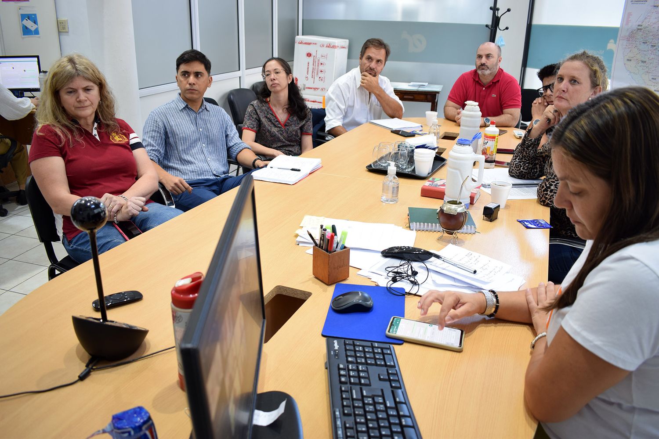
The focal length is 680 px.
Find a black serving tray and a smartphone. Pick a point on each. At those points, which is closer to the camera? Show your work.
Black serving tray: at (412, 173), depth ≈ 261.7 cm
Smartphone: at (425, 333), depth ≈ 145.3 cm
Comparison: 145.3 < 261.7
Closer to the camera: smartphone
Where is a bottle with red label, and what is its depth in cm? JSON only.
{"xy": [183, 311], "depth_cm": 117.6}
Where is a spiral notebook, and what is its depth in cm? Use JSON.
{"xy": [432, 221], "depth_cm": 203.5}
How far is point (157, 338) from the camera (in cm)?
142.8
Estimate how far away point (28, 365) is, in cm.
134.2
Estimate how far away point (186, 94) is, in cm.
295.5
